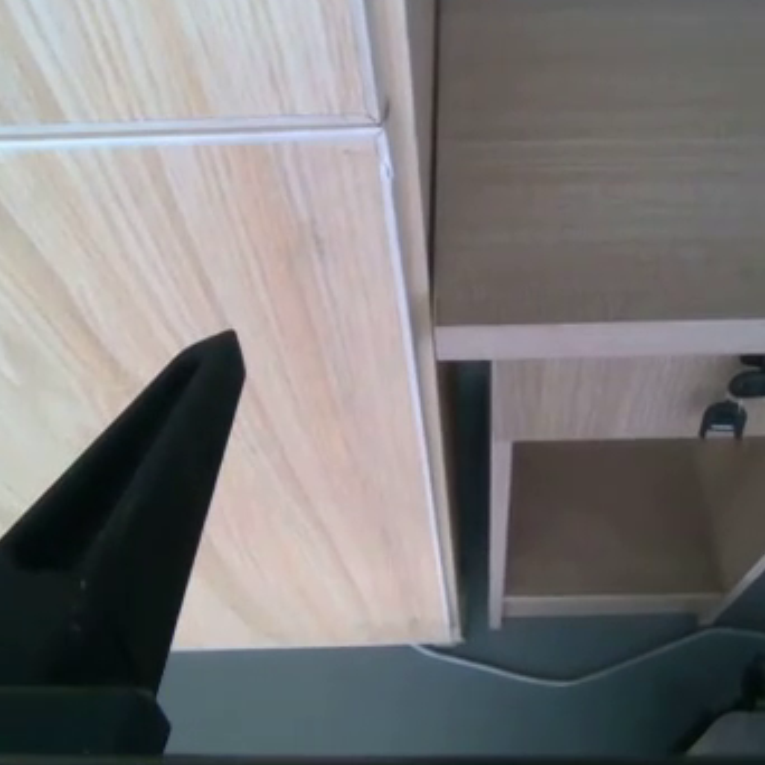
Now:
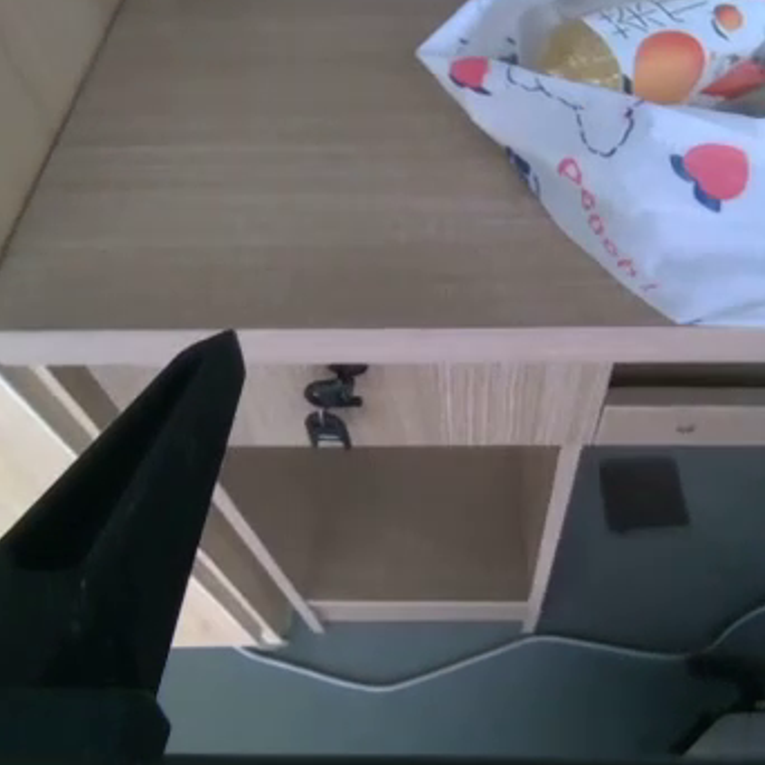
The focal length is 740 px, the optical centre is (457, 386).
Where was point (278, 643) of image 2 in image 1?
[459, 640]
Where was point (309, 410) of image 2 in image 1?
[717, 401]
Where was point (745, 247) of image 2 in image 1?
out of view
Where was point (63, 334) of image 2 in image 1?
[531, 329]
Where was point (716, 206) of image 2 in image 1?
out of view
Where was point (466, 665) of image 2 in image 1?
[648, 658]
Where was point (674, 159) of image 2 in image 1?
out of view
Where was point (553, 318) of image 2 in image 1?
out of view
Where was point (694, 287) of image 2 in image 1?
out of view
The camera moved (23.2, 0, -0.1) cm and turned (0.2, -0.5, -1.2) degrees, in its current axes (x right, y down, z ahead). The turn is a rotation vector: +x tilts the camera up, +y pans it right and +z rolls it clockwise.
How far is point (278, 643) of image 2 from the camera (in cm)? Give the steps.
In image 1: (459, 640)
Lens distortion: small
Corrected for the turn = (459, 640) rotated by (-0.2, 0.5, 1.2) degrees = (460, 643)
Parallax in x = 460 - 278 = 182 px
Pixels from centre = 460 - 457 = 3 px
Depth = (focal length * move right - pixels from centre * move ahead) / parallax = (740 * 23.2 - 3 * (-0.1)) / 182 = (17168 - (-0.3)) / 182 = 17168.3 / 182 = 94.3 cm
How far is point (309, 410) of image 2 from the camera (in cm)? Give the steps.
In image 1: (717, 401)
Lens distortion: small
Corrected for the turn = (717, 401) rotated by (-0.2, 0.5, 1.2) degrees = (724, 409)
Parallax in x = 724 - 309 = 415 px
Pixels from centre = 724 - 457 = 267 px
Depth = (focal length * move right - pixels from centre * move ahead) / parallax = (740 * 23.2 - 267 * (-0.1)) / 415 = (17168 - (-26.7)) / 415 = 17194.7 / 415 = 41.4 cm
